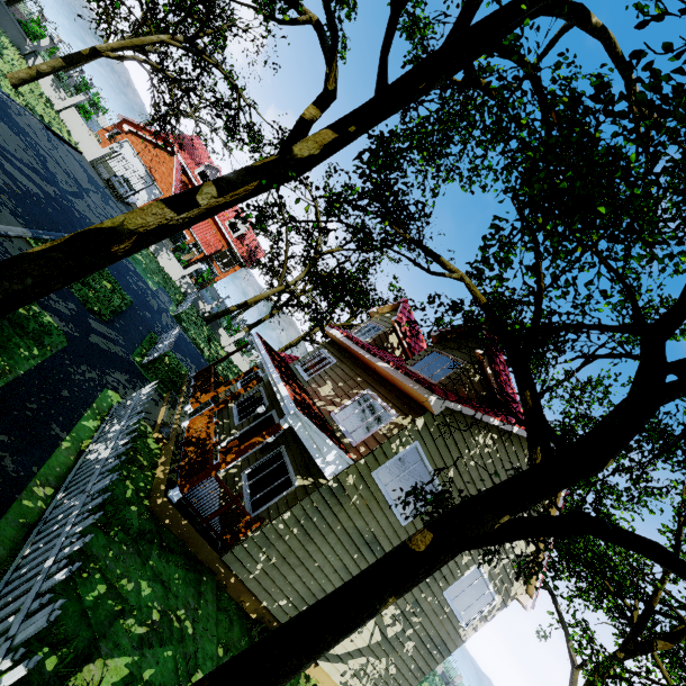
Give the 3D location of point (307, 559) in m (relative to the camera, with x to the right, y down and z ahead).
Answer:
(-0.84, 5.16, 8.65)

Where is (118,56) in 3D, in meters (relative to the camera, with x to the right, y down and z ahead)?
(-11.34, -14.49, 18.05)

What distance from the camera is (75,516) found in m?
4.39

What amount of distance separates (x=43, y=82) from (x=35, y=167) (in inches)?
639

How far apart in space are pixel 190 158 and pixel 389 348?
37125 mm

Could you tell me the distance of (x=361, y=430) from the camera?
31.2 feet

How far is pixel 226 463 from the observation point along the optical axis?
7.57 meters

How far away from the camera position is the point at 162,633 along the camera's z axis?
5.56 meters

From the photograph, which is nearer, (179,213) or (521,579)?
(179,213)

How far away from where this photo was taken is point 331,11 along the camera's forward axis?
24.8ft

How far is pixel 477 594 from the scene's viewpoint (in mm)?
11141

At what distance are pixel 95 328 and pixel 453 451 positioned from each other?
33.5ft

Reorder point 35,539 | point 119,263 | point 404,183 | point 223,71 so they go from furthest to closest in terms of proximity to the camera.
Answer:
point 223,71 → point 119,263 → point 404,183 → point 35,539

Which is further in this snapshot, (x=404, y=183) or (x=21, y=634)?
(x=404, y=183)

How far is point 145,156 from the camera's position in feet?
107

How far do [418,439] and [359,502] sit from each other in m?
2.10

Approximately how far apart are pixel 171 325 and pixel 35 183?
7.90 meters

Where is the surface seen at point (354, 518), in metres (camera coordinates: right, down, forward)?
(0.30, 4.30, 8.84)

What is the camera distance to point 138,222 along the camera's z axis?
6527 millimetres

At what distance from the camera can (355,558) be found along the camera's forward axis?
9.14 meters

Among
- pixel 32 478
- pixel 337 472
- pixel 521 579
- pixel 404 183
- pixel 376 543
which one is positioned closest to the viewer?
pixel 32 478

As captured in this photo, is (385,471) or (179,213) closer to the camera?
(179,213)

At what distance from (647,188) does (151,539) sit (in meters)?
8.59
